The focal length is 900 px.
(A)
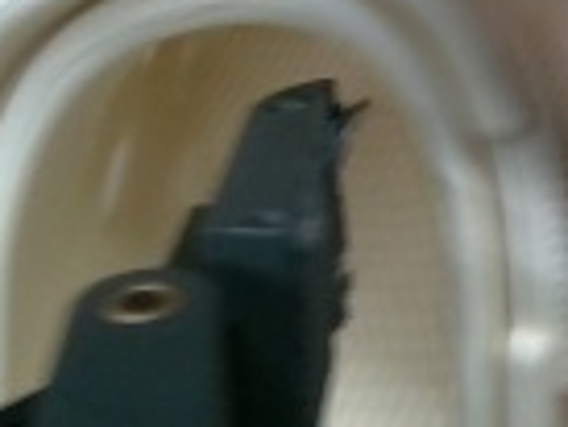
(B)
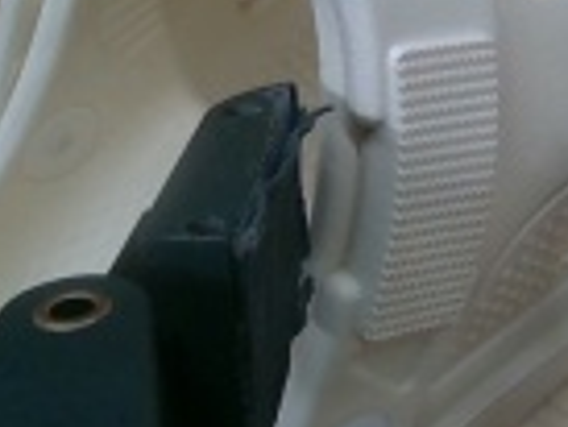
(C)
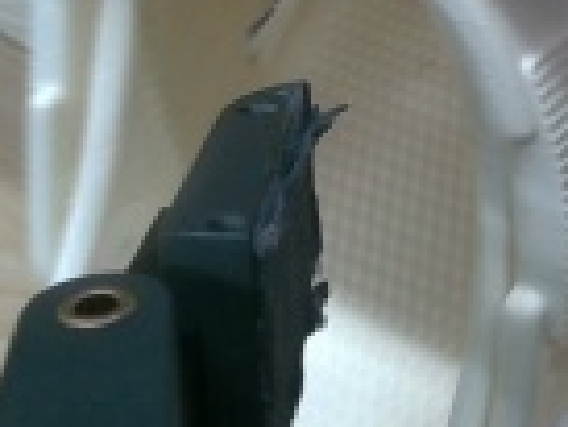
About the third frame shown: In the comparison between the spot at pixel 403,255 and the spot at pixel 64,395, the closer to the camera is the spot at pixel 64,395.
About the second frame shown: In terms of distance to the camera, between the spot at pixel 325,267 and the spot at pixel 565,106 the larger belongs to the spot at pixel 565,106.
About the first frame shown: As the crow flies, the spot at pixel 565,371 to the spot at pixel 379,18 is 3.8 cm.
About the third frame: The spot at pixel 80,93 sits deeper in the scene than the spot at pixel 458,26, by 4.8 cm.
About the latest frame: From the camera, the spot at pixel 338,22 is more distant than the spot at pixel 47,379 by 10.7 cm.
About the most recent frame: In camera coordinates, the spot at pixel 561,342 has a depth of 10.8 cm.
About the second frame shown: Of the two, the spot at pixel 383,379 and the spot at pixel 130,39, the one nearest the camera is the spot at pixel 383,379.
